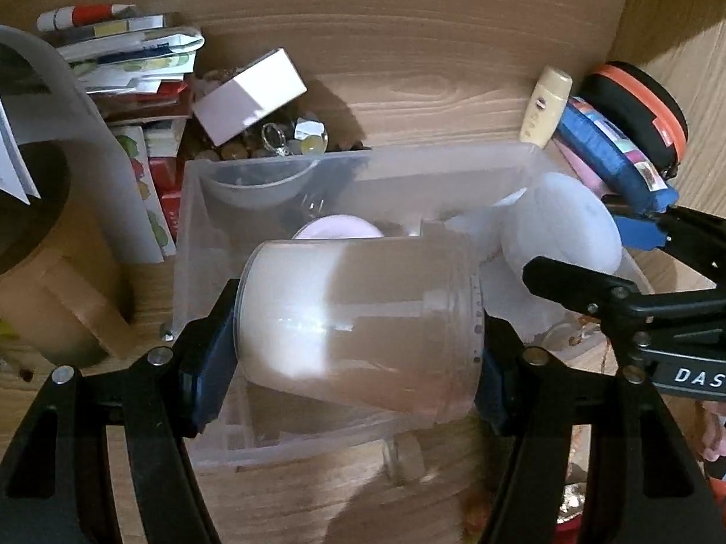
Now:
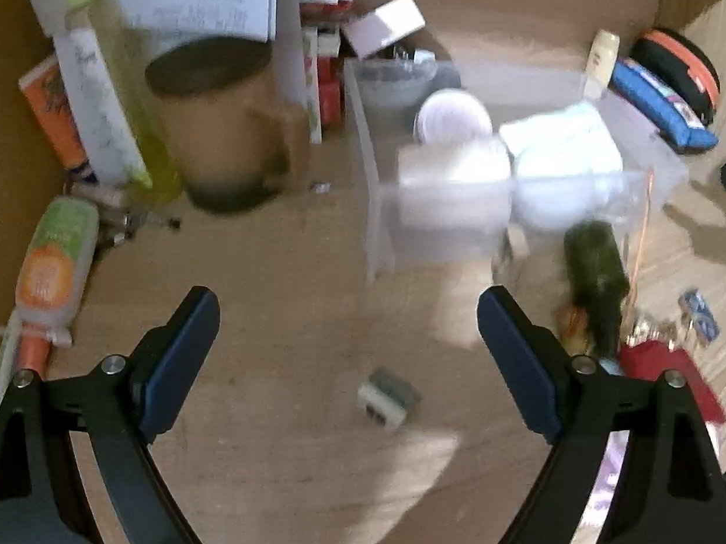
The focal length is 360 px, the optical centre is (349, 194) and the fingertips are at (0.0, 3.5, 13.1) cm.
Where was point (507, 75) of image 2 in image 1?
[417, 156]
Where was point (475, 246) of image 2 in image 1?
[360, 422]
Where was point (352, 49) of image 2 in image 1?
[205, 134]
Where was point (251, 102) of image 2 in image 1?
[44, 279]
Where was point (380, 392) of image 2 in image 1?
out of view
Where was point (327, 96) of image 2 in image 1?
[172, 204]
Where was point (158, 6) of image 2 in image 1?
out of view
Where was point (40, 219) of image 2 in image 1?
out of view
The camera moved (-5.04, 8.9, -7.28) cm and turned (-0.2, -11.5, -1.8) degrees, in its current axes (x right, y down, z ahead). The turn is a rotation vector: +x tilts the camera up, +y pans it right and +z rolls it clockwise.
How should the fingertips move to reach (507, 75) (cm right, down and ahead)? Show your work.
Same point in image 1: (417, 156)
Lens distortion: too large to triangulate
Depth by eye ≈ 29.7 cm
Right of the camera ≈ 14.6 cm
Down from the camera ≈ -11.1 cm
From the fingertips = (right, down, depth) - fingertips = (14.6, -11.1, 29.7) - (0.0, 3.5, 13.1) = (14.6, -14.6, 16.6) cm
Between the fingers? no
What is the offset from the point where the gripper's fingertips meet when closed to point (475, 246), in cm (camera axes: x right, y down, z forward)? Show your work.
Same point in image 1: (360, 422)
Lens distortion: too large to triangulate
Depth by eye ≈ 21.7 cm
Right of the camera ≈ 8.0 cm
Down from the camera ≈ 3.3 cm
From the fingertips = (right, down, depth) - fingertips = (8.0, 3.3, 21.7) - (0.0, 3.5, 13.1) = (8.0, -0.2, 8.6) cm
Between the fingers? no
